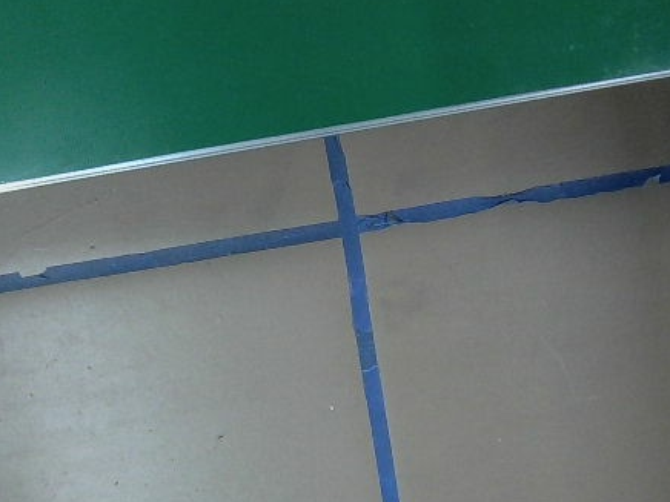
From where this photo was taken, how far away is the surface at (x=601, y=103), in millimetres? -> 421
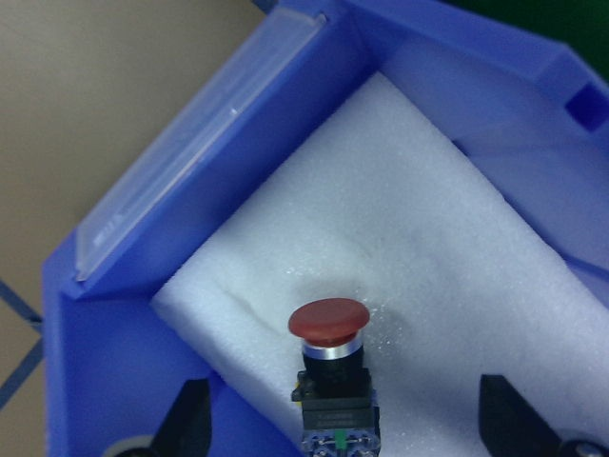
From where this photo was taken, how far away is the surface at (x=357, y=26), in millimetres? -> 163
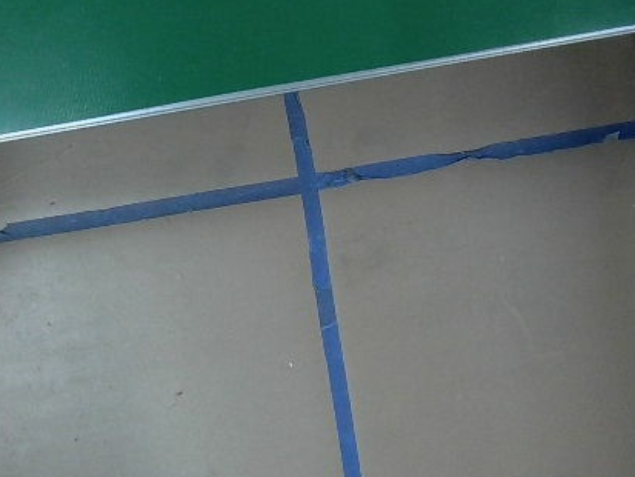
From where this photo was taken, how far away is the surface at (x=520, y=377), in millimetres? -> 439
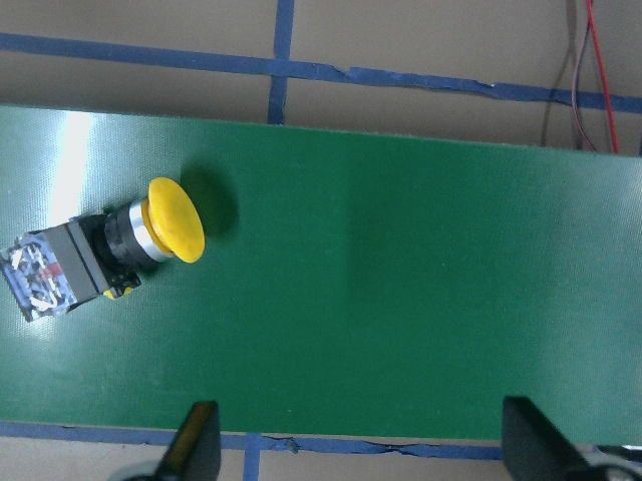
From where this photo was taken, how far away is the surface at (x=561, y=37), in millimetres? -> 284
